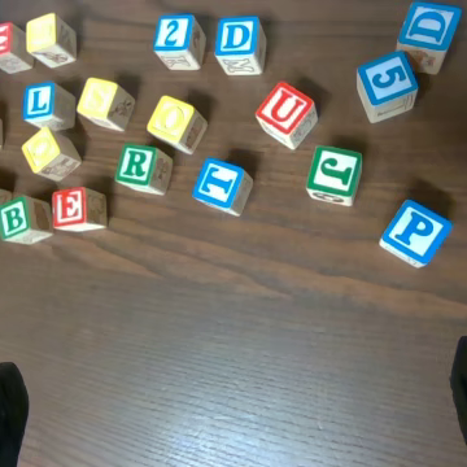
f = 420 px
Horizontally in the photo, is the path from the yellow-faced cube at [178, 125] to the red-faced cube at [79, 203] to the right or to the left?
Options: right | left
left
Toward the yellow-faced cube at [178, 125]: must the yellow-topped cube at [105, 104] shift left or right in the frame?
Options: left | right
right
Would advancing the gripper 9.8 cm along its pointing direction leave the fingertips short of the point level with the yellow-faced cube at [178, 125]?
Options: No | Yes
Yes
To place the red-faced cube at [79, 203] at the yellow-topped cube at [105, 104], would a person move it down or up in the picture?
Options: down | up
up
Where is the yellow-faced cube at [178, 125] vertically in the frame compared to the red-faced cube at [79, 203], up or down?
Options: up | down
up
